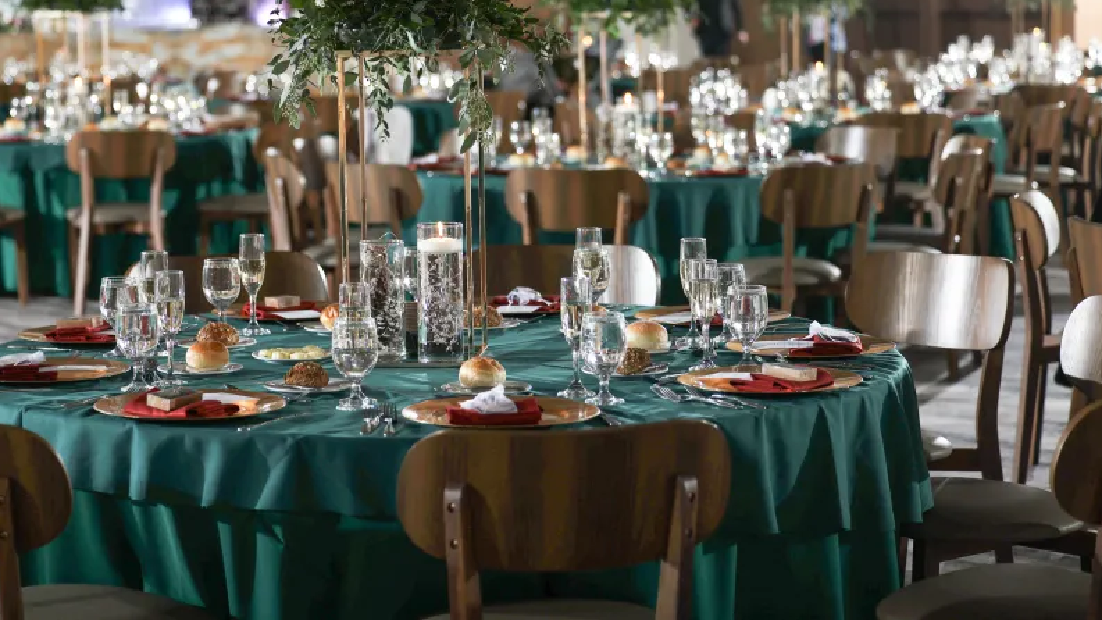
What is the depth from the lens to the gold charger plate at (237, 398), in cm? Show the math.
Edge pixels: (93, 404), (286, 404)
Actual size across the view ≈ 34.8 cm
Size in the image = 286 - 93 = 193 px
Focal length ≈ 1760 px
Distance from the camera = focal length * actual size / size in the image = 1760 * 34.8 / 193 = 317.3 cm
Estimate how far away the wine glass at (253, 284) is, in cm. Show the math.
Edge pixels: (252, 232), (252, 336)
Actual size across the view ≈ 23.5 cm
Size in the image = 336 - 232 = 104 px
Distance from the camera = focal length * actual size / size in the image = 1760 * 23.5 / 104 = 397.7 cm
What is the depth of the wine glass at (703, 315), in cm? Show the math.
Edge pixels: (701, 259), (707, 368)
Actual size across the view ≈ 22.3 cm
Size in the image = sqrt((707 - 701)^2 + (368 - 259)^2) = 109 px
Distance from the camera = focal length * actual size / size in the image = 1760 * 22.3 / 109 = 360.1 cm
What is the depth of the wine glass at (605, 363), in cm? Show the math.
Edge pixels: (604, 309), (604, 406)
Actual size across the view ≈ 16.7 cm
Size in the image = 406 - 309 = 97 px
Distance from the camera = focal length * actual size / size in the image = 1760 * 16.7 / 97 = 303.0 cm
